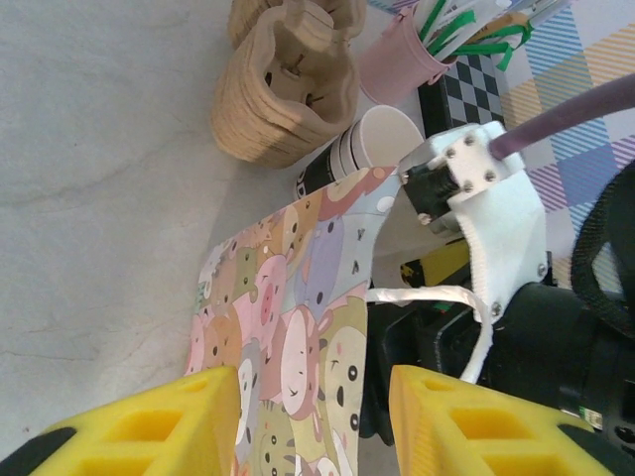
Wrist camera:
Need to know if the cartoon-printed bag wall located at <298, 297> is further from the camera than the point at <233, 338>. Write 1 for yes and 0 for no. 0
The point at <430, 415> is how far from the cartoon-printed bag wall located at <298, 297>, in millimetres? 140
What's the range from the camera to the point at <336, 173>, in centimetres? 38
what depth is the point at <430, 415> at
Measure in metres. 0.07
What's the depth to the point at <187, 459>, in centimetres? 6
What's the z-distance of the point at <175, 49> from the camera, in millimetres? 425
